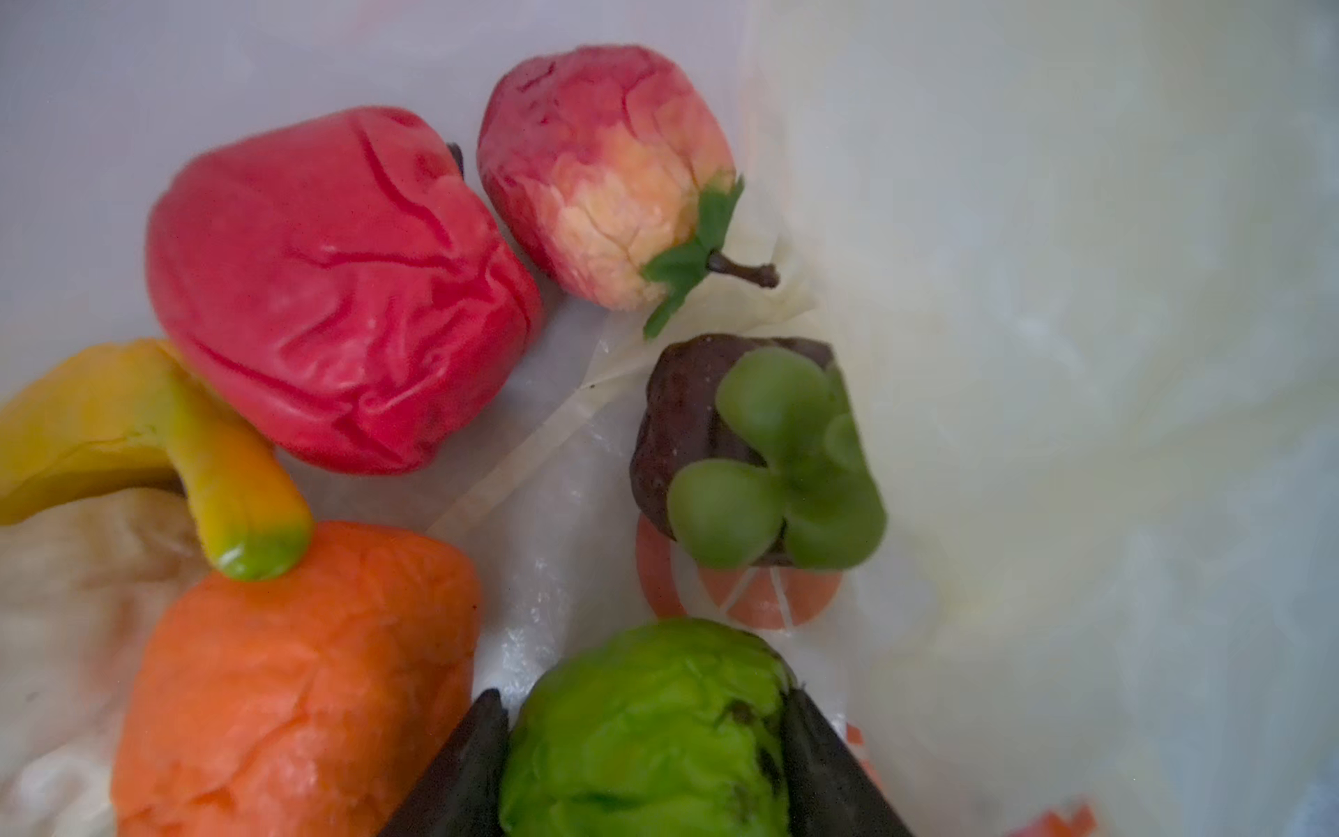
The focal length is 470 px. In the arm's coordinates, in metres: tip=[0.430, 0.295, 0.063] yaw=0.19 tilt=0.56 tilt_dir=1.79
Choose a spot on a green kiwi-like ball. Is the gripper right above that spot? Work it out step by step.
Green kiwi-like ball: at (646, 733)
Where the gripper would land: (653, 709)
Gap right in the image ~ 0.000 m
Gap up in the image ~ 0.009 m, after correcting for the viewing angle (in raw pixels, the point is below the landing spot)
Image right, in the arm's axes = (cos(yaw), sin(yaw)) = (cos(0.19), sin(0.19)) = (0.982, 0.189)
Image up, in the arm's axes = (-sin(yaw), cos(yaw)) = (-0.189, 0.982)
Move = gap right * image right + gap up * image up = 0.000 * (0.982, 0.189) + 0.009 * (-0.189, 0.982) = (-0.002, 0.009) m
Goal = tip + move = (0.430, 0.295) + (-0.002, 0.009) = (0.428, 0.304) m
Distance to move = sqrt((-0.002)**2 + 0.009**2) = 0.009 m
Lined up (within 0.02 m)? 0.009 < 0.02, so yes
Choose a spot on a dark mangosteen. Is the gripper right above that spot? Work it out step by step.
Dark mangosteen: at (689, 420)
Where the gripper would land: (653, 709)
Gap right in the image ~ 0.007 m
Gap up in the image ~ 0.055 m
Image right, in the arm's axes = (cos(yaw), sin(yaw)) = (cos(0.19), sin(0.19)) = (0.982, 0.189)
Image up, in the arm's axes = (-sin(yaw), cos(yaw)) = (-0.189, 0.982)
Move = gap right * image right + gap up * image up = 0.007 * (0.982, 0.189) + 0.055 * (-0.189, 0.982) = (-0.004, 0.055) m
Goal = tip + move = (0.430, 0.295) + (-0.004, 0.055) = (0.426, 0.350) m
Distance to move = sqrt((-0.004)**2 + 0.055**2) = 0.055 m
Lined up (within 0.02 m)? 0.055 >= 0.02, so no
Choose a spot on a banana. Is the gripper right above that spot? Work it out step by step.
Banana: at (144, 427)
Where the gripper would land: (653, 709)
Gap right in the image ~ -0.108 m
Gap up in the image ~ 0.053 m
Image right, in the arm's axes = (cos(yaw), sin(yaw)) = (cos(0.19), sin(0.19)) = (0.982, 0.189)
Image up, in the arm's axes = (-sin(yaw), cos(yaw)) = (-0.189, 0.982)
Move = gap right * image right + gap up * image up = -0.108 * (0.982, 0.189) + 0.053 * (-0.189, 0.982) = (-0.116, 0.032) m
Goal = tip + move = (0.430, 0.295) + (-0.116, 0.032) = (0.314, 0.327) m
Distance to move = sqrt((-0.116)**2 + 0.032**2) = 0.120 m
Lined up (within 0.02 m)? 0.120 >= 0.02, so no
